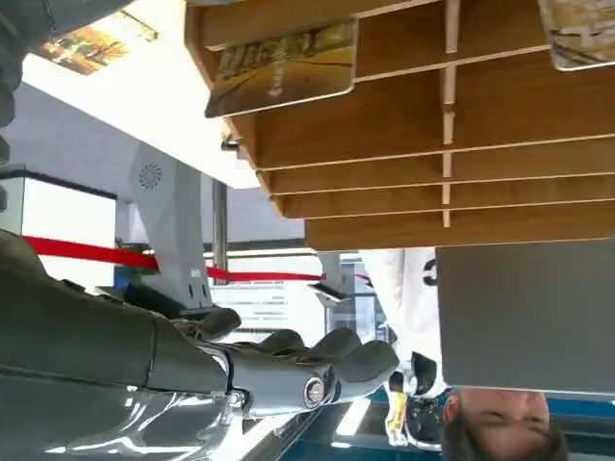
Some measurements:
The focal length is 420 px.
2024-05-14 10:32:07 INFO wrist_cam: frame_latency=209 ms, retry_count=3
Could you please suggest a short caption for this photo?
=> Robot hand near a wooden rack
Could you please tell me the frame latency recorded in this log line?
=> The recorded frame latency is 209 ms.
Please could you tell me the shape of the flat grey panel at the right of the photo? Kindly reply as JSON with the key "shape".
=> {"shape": "rectangular"}
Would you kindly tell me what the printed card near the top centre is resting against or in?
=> A wooden slotted rack
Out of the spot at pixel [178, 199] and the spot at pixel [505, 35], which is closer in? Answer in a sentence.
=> Between the spot at pixel [178, 199] and the spot at pixel [505, 35], the one that comes first in depth is the spot at pixel [505, 35].
